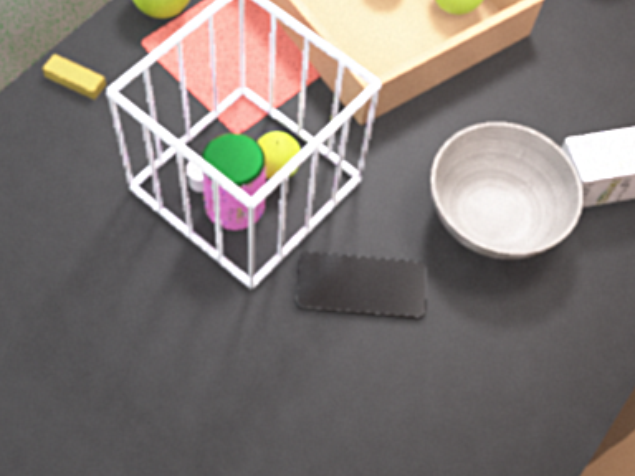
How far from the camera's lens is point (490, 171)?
1156 mm

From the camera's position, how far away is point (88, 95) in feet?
3.863

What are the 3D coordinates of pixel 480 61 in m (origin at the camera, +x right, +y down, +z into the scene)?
(0.229, -0.248, 1.254)

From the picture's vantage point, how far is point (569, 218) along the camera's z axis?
3.557ft

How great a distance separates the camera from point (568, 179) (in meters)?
1.108

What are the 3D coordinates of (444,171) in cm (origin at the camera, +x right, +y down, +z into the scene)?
(16.0, -8.5, 112.3)

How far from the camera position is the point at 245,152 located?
3.364ft

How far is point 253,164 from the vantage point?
1019 mm

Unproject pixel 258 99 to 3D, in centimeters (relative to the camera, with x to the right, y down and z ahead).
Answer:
(-7.8, -18.3, 118.3)

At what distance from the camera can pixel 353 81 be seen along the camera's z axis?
114.6 cm

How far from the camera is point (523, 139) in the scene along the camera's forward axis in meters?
1.132

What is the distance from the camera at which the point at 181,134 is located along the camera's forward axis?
116.5cm
